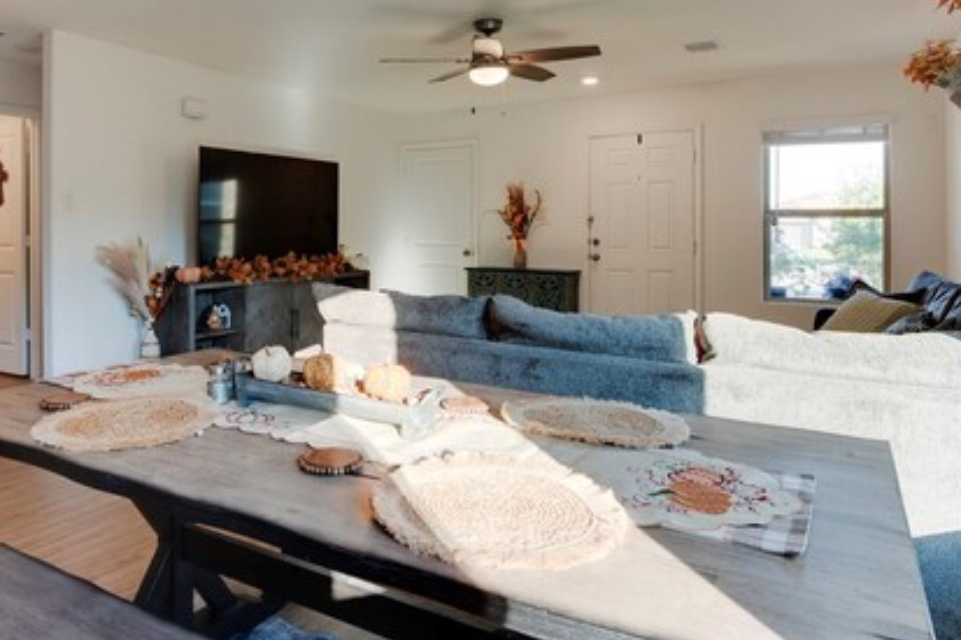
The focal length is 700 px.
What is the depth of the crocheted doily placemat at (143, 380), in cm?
188.5
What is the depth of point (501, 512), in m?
1.048
